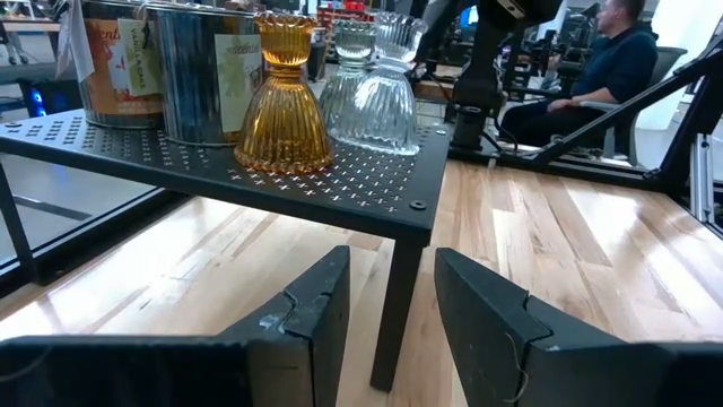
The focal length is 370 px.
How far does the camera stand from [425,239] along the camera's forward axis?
0.19 m

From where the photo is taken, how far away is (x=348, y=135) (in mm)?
276

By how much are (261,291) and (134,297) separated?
0.345 feet

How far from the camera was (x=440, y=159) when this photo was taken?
0.28m

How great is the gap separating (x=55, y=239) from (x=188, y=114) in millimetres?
216

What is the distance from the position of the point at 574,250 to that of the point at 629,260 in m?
0.06

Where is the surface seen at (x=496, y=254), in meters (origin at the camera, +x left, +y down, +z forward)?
(-0.151, 0.054, 0.418)

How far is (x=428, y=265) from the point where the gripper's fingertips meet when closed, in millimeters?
289

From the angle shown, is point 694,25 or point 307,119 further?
point 694,25

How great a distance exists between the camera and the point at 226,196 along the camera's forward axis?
0.699ft

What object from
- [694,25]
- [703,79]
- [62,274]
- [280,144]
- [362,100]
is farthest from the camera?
[694,25]

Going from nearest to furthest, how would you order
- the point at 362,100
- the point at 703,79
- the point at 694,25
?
the point at 362,100
the point at 703,79
the point at 694,25

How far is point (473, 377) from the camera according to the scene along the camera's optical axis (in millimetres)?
81

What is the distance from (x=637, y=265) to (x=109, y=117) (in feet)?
1.82

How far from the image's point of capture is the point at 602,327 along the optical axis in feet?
1.07

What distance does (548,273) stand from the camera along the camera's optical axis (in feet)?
1.29

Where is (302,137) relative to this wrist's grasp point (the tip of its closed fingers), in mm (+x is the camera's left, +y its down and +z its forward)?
(50, -64, 124)

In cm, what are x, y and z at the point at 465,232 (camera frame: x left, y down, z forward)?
(-12.8, 3.1, 46.1)

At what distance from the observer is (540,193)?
0.60 m

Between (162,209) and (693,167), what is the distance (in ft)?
2.72

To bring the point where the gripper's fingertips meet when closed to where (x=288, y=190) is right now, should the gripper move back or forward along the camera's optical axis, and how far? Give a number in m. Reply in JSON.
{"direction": "forward", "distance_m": 0.101}

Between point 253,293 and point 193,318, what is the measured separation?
0.172ft

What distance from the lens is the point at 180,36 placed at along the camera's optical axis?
0.23 metres

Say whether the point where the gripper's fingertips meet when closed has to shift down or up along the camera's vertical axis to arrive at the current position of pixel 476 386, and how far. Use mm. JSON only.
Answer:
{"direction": "down", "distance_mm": 21}

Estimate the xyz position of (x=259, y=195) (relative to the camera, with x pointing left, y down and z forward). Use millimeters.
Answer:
(59, -7, 207)

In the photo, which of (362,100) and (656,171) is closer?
(362,100)

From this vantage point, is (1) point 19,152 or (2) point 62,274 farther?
(2) point 62,274
